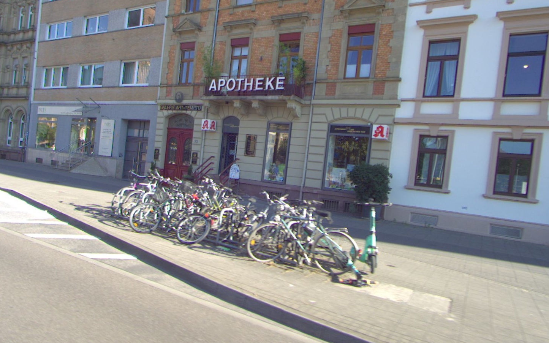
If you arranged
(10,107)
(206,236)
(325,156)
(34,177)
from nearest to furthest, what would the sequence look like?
1. (206,236)
2. (325,156)
3. (34,177)
4. (10,107)

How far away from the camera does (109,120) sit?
23012mm

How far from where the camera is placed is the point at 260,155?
17.8 m

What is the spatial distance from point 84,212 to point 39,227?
4.80 feet

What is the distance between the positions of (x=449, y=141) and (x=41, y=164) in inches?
1035

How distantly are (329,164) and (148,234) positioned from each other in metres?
10.6

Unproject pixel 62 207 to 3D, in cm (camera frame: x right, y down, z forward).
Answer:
(-524, 84, 897)

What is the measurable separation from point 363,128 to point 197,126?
338 inches

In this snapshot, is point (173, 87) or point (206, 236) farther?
point (173, 87)

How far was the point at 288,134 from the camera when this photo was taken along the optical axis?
17.6 meters

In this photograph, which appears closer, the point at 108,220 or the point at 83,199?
the point at 108,220

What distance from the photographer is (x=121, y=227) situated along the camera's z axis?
24.3 feet

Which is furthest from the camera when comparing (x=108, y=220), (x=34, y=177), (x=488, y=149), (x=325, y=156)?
(x=34, y=177)

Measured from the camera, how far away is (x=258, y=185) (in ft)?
58.2

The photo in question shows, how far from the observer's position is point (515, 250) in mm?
11244

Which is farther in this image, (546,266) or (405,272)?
(546,266)

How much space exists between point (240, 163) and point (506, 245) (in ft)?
36.6

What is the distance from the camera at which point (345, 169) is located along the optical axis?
16.5 meters

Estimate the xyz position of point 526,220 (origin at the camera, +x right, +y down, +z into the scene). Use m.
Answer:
(8.37, 1.56, 12.96)

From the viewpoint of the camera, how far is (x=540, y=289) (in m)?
7.07

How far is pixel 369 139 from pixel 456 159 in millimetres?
3190

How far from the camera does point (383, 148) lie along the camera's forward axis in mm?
15055

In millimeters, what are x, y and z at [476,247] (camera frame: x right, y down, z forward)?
(5760, 2083, 11039)
